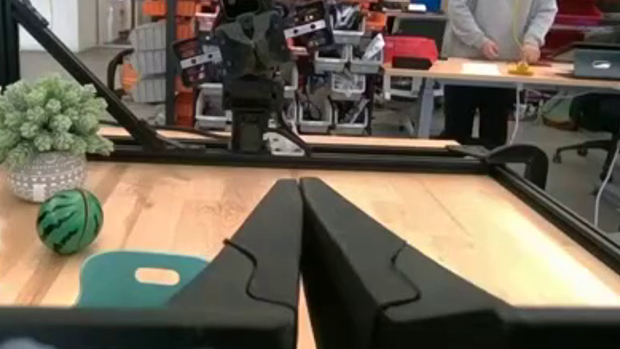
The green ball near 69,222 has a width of 2.3 in.
